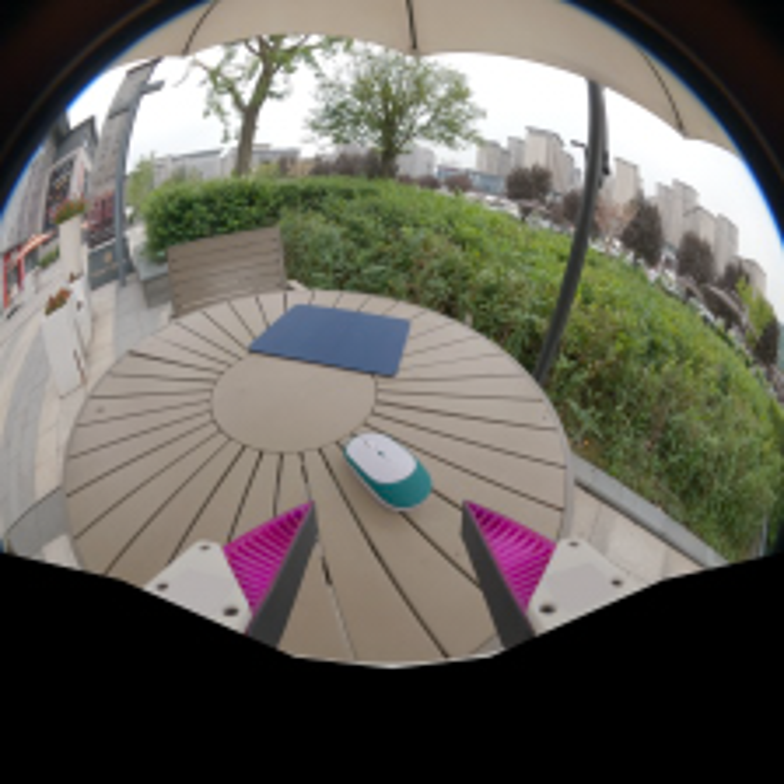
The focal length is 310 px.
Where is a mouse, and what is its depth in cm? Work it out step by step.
Pixel: (386, 470)
Opposite edges: (370, 488), (405, 453)
Apparent span = √((405 - 370)² + (488 - 453)²) = 49 px
Real span ≈ 5.0 cm
Distance from the camera = focal length · real span / apparent span = 310 · 5.0 / 49 = 31.6 cm
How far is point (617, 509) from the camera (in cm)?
112.9
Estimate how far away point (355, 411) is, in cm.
39.3
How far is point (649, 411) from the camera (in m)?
1.187
